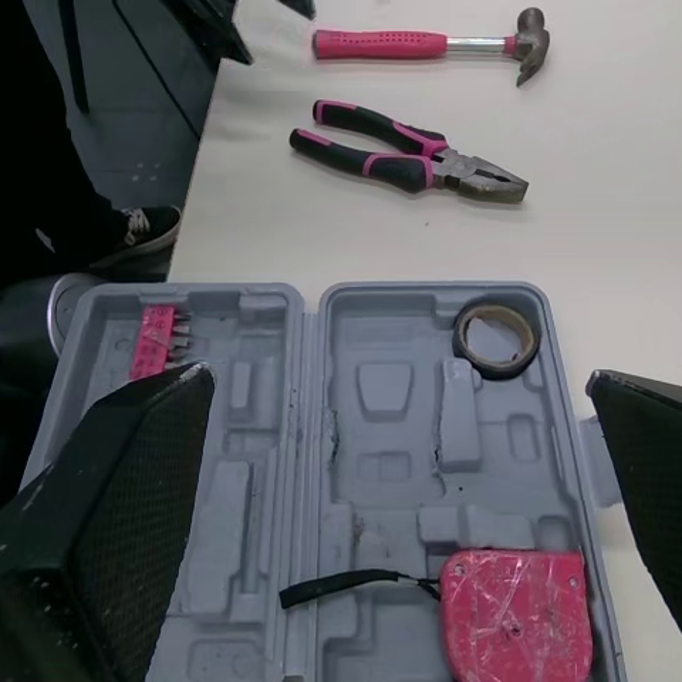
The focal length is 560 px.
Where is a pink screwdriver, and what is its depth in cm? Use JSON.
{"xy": [527, 46], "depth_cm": 40.1}
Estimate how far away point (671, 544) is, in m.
0.077
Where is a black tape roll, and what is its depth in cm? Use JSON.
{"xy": [493, 370], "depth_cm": 27.5}
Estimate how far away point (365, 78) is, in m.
0.412
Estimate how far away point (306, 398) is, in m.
0.262
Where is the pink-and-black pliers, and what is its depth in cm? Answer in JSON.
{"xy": [426, 164], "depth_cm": 34.7}
